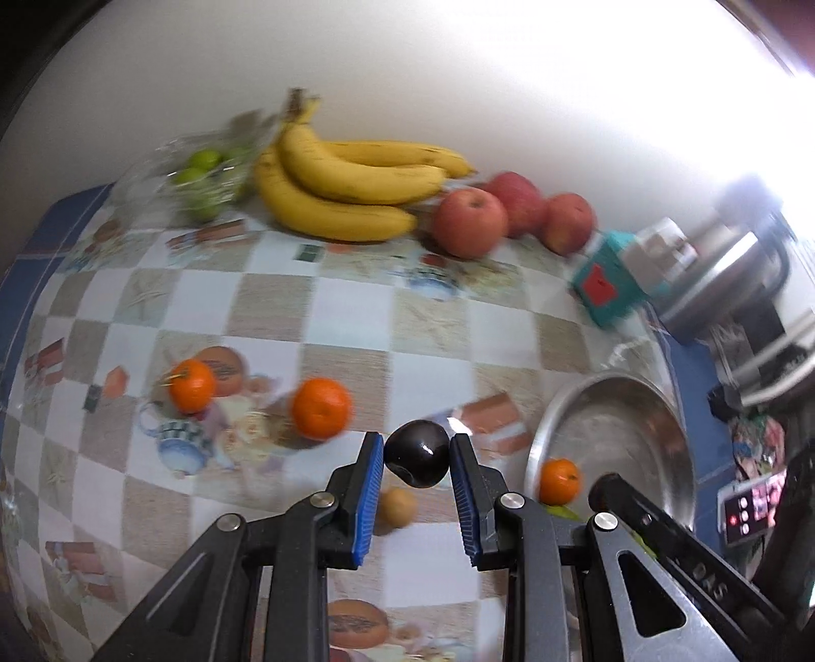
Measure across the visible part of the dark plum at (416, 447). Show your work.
Real size: about 2.9 cm
Opposite edges: (416, 419), (416, 488)
Apparent size = 488 - 419 = 69 px
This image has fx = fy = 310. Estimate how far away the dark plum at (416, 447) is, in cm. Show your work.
Distance = focal length * real size / apparent size = 310 * 2.9 / 69 = 13.0 cm
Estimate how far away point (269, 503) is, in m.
0.174
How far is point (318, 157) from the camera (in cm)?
22.8
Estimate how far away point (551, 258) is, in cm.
34.2
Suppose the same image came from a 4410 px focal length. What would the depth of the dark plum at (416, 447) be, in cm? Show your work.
Distance = focal length * real size / apparent size = 4410 * 2.9 / 69 = 185.3 cm
